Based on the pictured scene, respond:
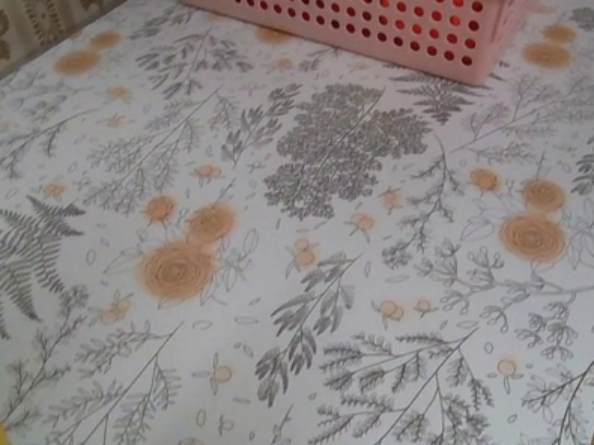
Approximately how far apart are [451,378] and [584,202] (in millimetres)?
164

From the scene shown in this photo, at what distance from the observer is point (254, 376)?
0.305m

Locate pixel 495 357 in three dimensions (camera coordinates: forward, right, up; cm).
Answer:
(30.9, 10.5, -7.1)

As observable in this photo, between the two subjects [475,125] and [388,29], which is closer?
[475,125]

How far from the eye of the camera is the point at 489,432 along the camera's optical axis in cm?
28.1

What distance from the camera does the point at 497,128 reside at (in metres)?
0.437

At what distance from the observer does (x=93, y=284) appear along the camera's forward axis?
13.75 inches

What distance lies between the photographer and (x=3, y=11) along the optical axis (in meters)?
0.525

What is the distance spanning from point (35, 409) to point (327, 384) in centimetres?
15.0

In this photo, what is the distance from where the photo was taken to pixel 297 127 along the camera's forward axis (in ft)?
1.465

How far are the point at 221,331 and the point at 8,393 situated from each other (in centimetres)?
11.6

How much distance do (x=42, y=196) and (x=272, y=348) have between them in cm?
20.4

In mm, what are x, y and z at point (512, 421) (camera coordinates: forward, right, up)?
(284, 105, -97)

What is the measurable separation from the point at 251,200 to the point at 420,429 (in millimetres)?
183

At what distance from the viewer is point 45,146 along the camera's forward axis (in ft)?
1.444

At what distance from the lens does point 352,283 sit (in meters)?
0.344

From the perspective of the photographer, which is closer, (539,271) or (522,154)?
(539,271)

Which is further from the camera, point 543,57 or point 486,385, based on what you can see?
point 543,57

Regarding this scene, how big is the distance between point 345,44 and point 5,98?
0.292 m

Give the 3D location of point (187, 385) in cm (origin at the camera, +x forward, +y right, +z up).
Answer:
(30.3, -5.7, -8.5)

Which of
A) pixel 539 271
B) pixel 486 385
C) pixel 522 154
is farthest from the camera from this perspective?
pixel 522 154

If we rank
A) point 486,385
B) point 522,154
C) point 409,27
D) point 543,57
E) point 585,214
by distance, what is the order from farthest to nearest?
point 543,57, point 409,27, point 522,154, point 585,214, point 486,385

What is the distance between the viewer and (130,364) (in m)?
0.311
